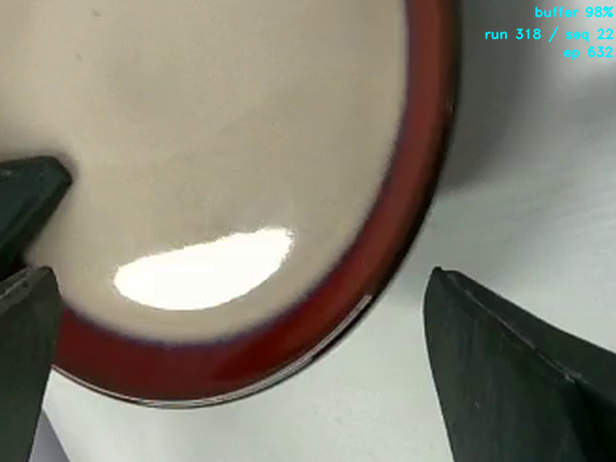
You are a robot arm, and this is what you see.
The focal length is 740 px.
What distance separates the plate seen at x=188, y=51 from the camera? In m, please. About 0.210m from the camera.
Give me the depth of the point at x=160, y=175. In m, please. It's roughly 0.224m from the lens.
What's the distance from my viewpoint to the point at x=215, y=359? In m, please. It's 0.208m away.
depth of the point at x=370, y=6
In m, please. Roughly 0.175m from the viewpoint.
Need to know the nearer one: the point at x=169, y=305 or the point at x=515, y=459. The point at x=515, y=459 is in front.
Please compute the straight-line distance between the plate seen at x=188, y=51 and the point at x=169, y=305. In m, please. Best guess: 0.075m.
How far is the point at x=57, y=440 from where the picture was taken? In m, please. Roughly 0.846m from the viewpoint.
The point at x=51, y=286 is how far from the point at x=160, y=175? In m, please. ~0.087m
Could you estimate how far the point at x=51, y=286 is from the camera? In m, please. It's about 0.141m away.
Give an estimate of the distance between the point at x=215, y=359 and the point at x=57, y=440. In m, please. I'd say 0.720m.
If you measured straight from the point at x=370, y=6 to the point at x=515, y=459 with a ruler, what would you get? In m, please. ~0.111m
